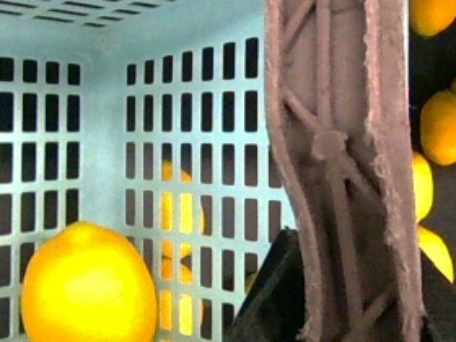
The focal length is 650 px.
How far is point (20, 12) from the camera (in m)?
0.325
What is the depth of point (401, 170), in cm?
7.4
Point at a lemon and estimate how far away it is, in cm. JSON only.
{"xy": [90, 302], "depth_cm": 30.4}
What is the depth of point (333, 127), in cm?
7.6
